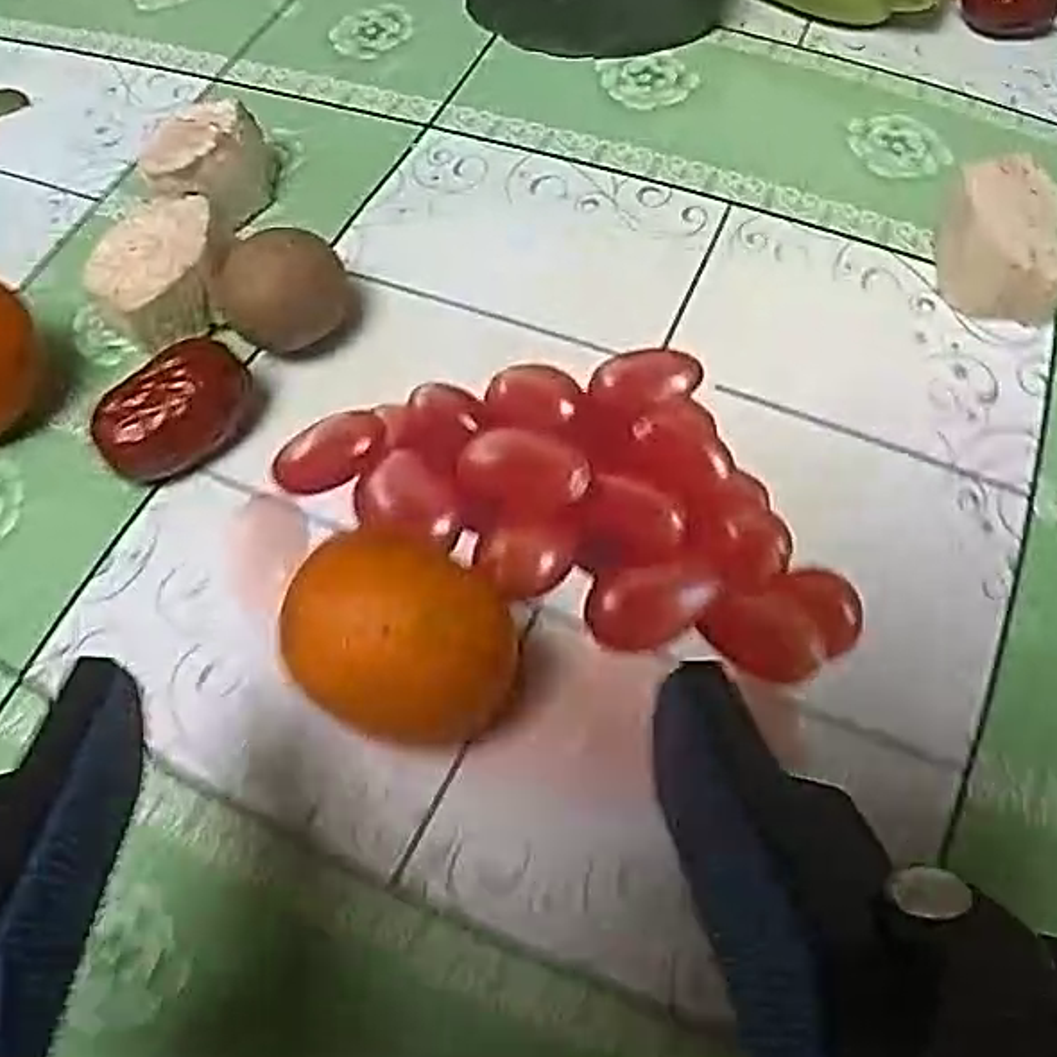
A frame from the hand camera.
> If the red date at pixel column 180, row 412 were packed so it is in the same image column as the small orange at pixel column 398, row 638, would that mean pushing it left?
No.
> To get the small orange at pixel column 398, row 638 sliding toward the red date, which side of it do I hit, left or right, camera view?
Right.
